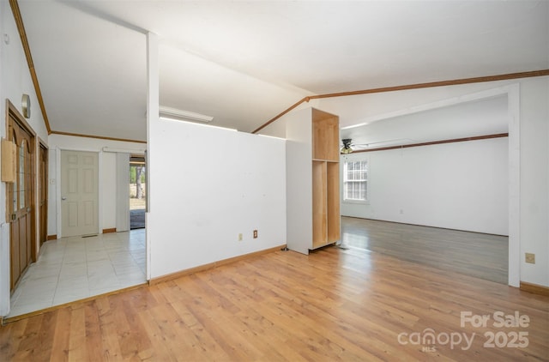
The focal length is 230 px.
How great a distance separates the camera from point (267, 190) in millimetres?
3963

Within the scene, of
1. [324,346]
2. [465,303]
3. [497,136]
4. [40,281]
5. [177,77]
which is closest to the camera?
[324,346]

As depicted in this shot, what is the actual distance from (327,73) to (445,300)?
10.3 feet

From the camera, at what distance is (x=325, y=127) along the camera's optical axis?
447 centimetres

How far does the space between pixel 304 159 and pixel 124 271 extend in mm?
3111

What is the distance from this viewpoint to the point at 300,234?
3.95 m

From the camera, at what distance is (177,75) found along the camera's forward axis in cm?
354

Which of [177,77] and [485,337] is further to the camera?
[177,77]

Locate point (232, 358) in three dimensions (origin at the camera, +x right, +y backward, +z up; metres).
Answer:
(-0.29, -1.56, -1.22)

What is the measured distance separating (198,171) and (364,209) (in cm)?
642

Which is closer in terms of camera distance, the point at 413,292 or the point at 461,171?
the point at 413,292

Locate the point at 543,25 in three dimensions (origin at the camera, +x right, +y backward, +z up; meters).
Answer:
(2.22, -1.87, 1.28)

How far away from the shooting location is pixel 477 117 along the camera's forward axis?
165 inches

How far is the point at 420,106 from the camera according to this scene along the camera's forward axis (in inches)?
133

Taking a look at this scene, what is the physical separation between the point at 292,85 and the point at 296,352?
12.3 ft

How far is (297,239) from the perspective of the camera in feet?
13.1

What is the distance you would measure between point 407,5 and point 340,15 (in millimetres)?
535

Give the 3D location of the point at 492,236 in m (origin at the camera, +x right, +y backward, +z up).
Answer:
(5.09, -5.28, -1.29)

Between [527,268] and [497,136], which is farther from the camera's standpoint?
[497,136]

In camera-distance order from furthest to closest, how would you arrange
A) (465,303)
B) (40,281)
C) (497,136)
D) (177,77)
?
(497,136) → (177,77) → (40,281) → (465,303)

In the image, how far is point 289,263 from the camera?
11.2ft

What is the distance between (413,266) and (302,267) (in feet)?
5.32

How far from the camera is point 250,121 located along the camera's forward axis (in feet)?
18.3
